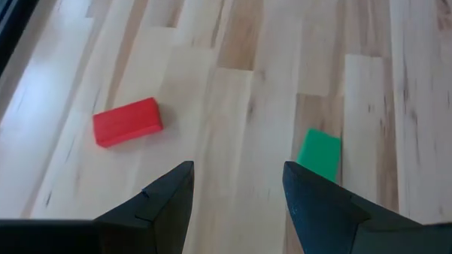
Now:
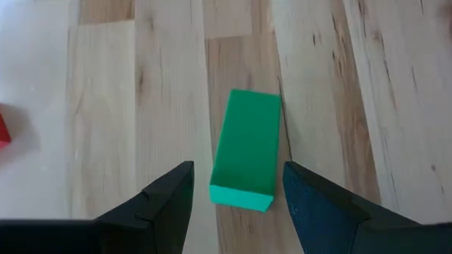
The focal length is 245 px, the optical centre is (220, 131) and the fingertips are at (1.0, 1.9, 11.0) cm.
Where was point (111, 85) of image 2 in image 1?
[231, 108]
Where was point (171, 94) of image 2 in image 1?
[269, 123]
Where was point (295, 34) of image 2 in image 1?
[357, 103]
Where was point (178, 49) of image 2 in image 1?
[278, 95]
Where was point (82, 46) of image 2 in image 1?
[216, 80]
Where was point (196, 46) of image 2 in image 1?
[290, 96]
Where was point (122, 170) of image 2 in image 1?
[231, 163]
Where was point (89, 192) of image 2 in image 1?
[206, 171]
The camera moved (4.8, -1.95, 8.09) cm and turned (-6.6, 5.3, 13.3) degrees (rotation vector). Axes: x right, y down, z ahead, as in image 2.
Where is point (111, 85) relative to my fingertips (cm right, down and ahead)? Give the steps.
In image 1: (231, 108)
Lens distortion: small
Without the rotation = (231, 108) rotated by (6.6, -5.3, -13.3) degrees = (199, 80)
Parallax in x = 199 - 111 = 88 px
Pixels from centre = 199 - 220 = -21 px
Depth = (focal length · move right - pixels from centre · move ahead) / parallax = (245 · 4.8 - (-21) · 8.09) / 88 = (1176 - (-169.89)) / 88 = 1345.89 / 88 = 15.3 cm
Right of the camera = (x - centre x) · depth / focal length = (111 - 220) · 15.3 / 245 = -6.8 cm
Down from the camera = (y - centre y) · depth / focal length = (85 - 131) · 15.3 / 245 = -2.9 cm
Offset = (right, down, depth) - fingertips = (-6.8, -2.9, 15.3) - (1.0, 1.9, 11.0) = (-7.8, -4.8, 4.3) cm
Would closing now pinch that exact spot? no
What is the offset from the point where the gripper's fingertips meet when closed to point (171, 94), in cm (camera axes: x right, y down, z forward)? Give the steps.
In image 1: (269, 123)
Lens distortion: small
Without the rotation = (269, 123) rotated by (6.6, -5.3, -13.3) degrees = (240, 87)
Parallax in x = 240 - 171 = 69 px
Pixels from centre = 240 - 220 = 20 px
Depth = (focal length · move right - pixels from centre · move ahead) / parallax = (245 · 4.8 - 20 · 8.09) / 69 = (1176 - 161.8) / 69 = 1014.2 / 69 = 14.7 cm
Right of the camera = (x - centre x) · depth / focal length = (171 - 220) · 14.7 / 245 = -2.9 cm
Down from the camera = (y - centre y) · depth / focal length = (94 - 131) · 14.7 / 245 = -2.2 cm
Offset = (right, down, depth) - fingertips = (-2.9, -2.2, 14.7) - (1.0, 1.9, 11.0) = (-3.9, -4.1, 3.7) cm
Would closing now pinch that exact spot? no
